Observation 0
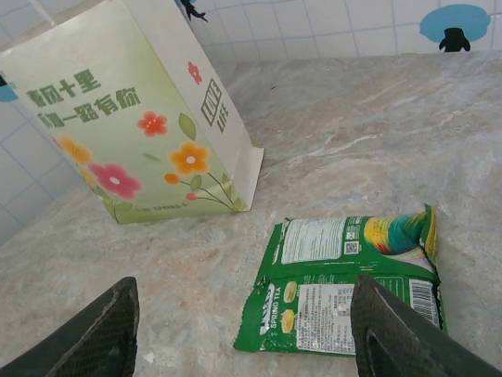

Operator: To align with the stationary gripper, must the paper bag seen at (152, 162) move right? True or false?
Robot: true
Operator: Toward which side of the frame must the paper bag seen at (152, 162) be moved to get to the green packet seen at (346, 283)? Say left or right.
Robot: right
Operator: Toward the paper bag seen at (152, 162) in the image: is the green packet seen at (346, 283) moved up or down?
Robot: up
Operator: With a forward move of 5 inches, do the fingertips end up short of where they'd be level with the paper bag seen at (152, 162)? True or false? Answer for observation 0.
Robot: true
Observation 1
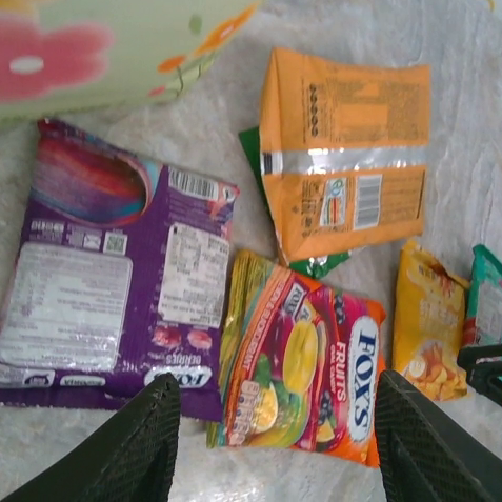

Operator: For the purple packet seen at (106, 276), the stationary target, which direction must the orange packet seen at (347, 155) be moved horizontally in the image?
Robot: left
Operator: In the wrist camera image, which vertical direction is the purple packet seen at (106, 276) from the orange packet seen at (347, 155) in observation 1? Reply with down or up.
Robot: down
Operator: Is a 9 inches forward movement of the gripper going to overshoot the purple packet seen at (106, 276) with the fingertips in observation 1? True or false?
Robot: true
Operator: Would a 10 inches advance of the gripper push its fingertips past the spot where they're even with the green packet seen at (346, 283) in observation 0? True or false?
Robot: true
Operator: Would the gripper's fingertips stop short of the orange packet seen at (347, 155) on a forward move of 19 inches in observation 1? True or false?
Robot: false
